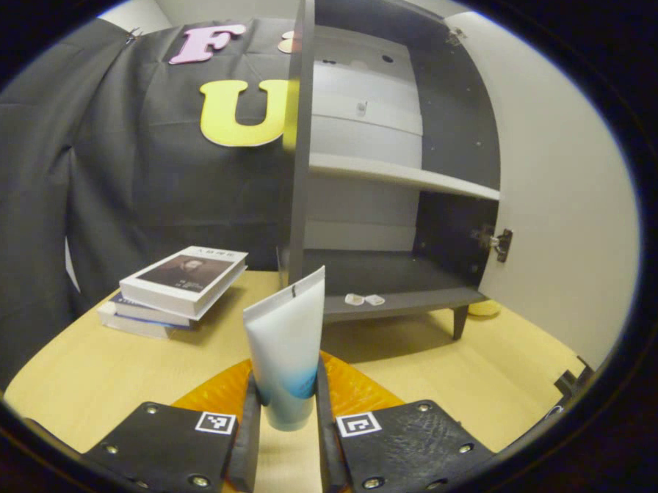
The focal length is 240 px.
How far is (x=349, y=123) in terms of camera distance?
1.056ft

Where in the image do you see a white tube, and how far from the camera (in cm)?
[286, 347], 8.5 cm

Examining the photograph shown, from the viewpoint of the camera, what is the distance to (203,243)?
20.14 inches

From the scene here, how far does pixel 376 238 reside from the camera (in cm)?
39.3

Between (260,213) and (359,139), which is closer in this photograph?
(359,139)

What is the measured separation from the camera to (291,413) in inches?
3.63

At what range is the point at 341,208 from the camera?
0.367 metres

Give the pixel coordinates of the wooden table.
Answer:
(129, 361)

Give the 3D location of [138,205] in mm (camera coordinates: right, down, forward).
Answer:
(-480, -124, 447)

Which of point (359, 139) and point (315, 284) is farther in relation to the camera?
point (359, 139)

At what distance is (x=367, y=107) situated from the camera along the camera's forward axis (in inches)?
12.51

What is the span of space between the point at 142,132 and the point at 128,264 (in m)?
0.416

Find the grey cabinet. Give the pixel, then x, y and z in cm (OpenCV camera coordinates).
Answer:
(393, 199), at (11.0, -8.7, 37.8)

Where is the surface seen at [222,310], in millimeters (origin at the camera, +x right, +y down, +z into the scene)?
(-140, 100, 282)

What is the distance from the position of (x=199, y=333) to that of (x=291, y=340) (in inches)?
8.02

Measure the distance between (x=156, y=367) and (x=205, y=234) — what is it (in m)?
0.422

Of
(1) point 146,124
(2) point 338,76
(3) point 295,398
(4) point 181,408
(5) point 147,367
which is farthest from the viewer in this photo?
(1) point 146,124

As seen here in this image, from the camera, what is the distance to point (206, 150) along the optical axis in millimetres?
470

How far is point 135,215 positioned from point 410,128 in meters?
0.661

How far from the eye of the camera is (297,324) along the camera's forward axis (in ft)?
0.287
